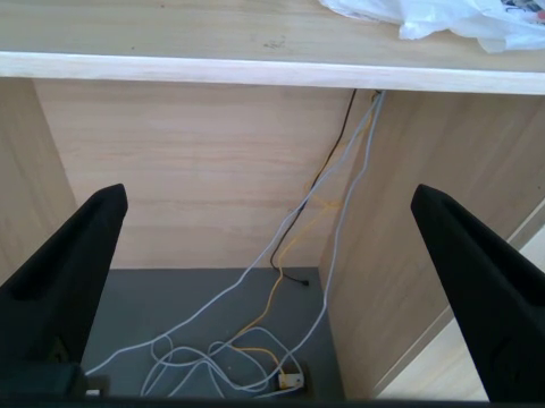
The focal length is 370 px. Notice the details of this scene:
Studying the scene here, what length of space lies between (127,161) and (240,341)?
0.602 meters

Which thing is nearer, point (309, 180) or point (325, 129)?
point (325, 129)

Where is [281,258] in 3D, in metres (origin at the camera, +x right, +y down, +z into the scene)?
(0.027, 0.181, 1.227)

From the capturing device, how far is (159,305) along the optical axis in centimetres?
113.5

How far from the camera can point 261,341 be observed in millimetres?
1098

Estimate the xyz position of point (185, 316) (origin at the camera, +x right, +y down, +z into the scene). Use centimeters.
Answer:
(-26.3, 34.4, 112.0)

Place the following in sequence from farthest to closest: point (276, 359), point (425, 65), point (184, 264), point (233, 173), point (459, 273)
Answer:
point (184, 264), point (276, 359), point (233, 173), point (425, 65), point (459, 273)

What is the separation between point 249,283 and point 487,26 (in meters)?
1.021

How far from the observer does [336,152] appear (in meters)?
0.931

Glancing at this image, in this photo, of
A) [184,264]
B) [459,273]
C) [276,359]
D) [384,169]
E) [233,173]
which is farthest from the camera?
[184,264]

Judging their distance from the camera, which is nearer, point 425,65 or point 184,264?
point 425,65

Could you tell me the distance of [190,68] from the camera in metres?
0.250

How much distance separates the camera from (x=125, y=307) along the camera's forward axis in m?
1.118

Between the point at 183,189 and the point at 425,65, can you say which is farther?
the point at 183,189

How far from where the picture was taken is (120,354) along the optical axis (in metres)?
1.030

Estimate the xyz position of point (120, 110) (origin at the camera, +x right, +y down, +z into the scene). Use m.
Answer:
(-0.332, -0.205, 0.807)

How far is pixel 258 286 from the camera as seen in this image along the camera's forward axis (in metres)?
1.209

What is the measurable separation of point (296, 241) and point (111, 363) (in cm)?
63.8

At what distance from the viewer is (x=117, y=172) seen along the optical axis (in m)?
0.921

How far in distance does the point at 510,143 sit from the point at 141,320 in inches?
39.91

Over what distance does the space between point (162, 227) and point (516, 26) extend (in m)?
0.946

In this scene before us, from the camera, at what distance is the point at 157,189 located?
3.199ft

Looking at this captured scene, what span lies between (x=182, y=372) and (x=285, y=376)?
0.942ft
